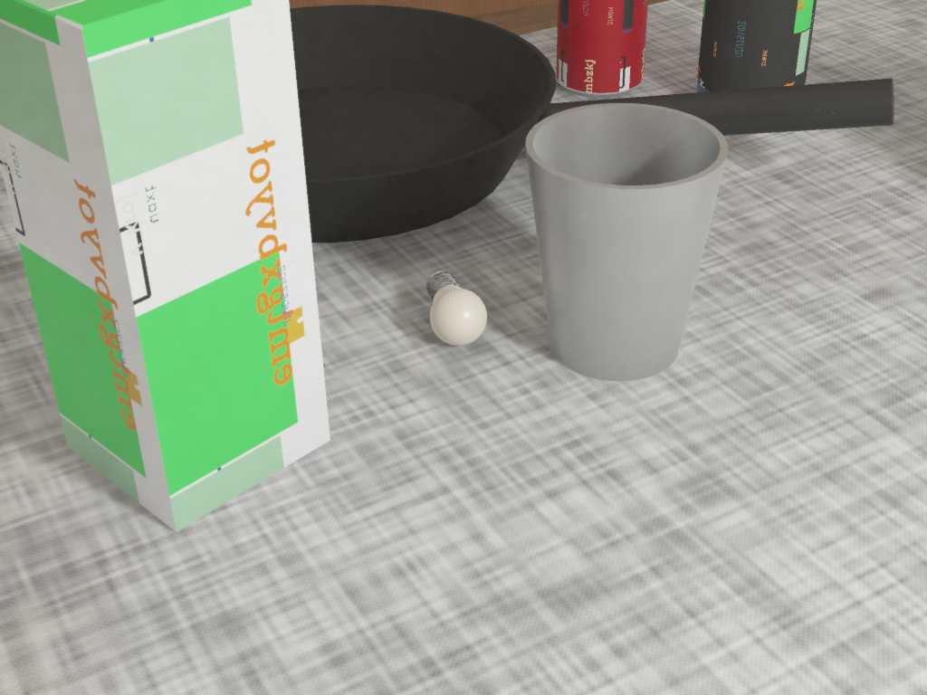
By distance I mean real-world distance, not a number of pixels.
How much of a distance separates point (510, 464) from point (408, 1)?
309.0 cm

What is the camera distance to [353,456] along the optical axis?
498 mm

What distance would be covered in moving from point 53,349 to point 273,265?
0.092 metres

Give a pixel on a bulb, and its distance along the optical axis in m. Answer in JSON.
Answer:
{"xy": [454, 310], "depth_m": 0.545}

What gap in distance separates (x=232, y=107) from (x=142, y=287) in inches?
2.49

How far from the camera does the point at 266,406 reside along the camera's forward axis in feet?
1.548

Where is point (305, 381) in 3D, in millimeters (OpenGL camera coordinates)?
(-59, -13, -482)

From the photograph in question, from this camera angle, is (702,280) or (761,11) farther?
(761,11)

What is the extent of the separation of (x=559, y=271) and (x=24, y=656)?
0.241 metres

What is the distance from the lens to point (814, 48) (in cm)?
84.0

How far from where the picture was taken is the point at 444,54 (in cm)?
77.4

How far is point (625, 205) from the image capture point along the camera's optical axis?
1.571 feet

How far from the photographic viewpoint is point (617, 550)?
1.483 ft

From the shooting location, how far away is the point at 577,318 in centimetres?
52.2

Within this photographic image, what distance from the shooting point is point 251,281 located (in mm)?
442

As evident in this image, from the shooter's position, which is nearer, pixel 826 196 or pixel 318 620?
pixel 318 620

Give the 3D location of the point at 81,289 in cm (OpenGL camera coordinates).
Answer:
(-12.7, 1.9, -43.2)

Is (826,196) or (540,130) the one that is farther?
(826,196)
